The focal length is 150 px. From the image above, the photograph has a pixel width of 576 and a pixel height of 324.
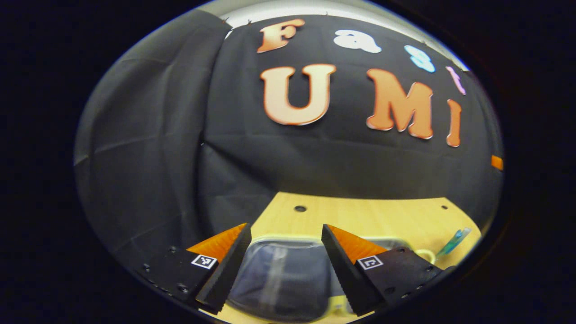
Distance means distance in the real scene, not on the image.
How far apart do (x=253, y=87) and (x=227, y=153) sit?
16.15 inches

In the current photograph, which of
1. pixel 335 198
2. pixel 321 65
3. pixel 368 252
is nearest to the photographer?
pixel 368 252

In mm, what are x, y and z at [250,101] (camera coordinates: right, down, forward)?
(-176, -347, 615)

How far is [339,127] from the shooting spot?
0.575 meters

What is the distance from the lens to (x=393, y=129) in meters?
0.505

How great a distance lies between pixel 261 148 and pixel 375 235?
0.657 m

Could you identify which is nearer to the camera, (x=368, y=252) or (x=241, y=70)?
(x=368, y=252)

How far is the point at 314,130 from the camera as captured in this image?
607mm

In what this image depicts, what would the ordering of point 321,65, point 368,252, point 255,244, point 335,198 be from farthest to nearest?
1. point 335,198
2. point 321,65
3. point 255,244
4. point 368,252

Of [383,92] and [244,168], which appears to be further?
[244,168]

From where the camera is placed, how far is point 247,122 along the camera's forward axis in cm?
65.6

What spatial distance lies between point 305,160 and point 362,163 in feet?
0.879

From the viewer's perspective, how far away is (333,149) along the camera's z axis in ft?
2.015

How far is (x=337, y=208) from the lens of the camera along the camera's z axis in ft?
1.962

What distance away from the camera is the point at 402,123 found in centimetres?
47.1

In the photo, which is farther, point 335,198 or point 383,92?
point 335,198

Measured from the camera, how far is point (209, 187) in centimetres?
73.1

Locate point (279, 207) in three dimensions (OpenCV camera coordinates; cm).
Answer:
(-3.2, 20.5, 57.8)

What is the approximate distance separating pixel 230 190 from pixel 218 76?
29.70 inches

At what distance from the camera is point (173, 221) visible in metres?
0.493

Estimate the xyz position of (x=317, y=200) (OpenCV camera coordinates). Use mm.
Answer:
(144, 198, 660)

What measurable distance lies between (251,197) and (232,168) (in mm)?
209

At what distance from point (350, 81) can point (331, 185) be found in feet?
1.823
